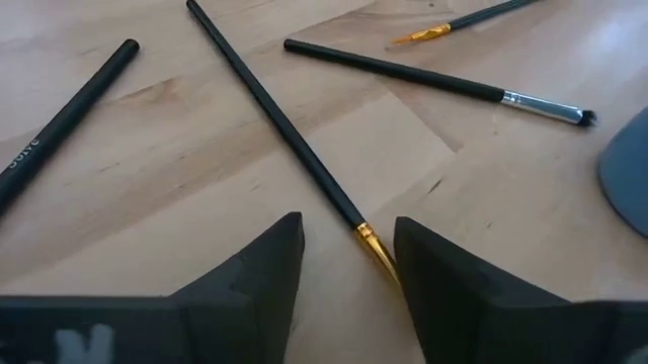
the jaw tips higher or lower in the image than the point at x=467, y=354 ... higher
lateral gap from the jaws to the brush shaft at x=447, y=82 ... right 45 millimetres
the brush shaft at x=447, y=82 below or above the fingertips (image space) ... above
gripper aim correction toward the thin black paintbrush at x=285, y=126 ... left 24 millimetres; up 33 millimetres
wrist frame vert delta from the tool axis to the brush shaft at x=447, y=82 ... up 47 millimetres
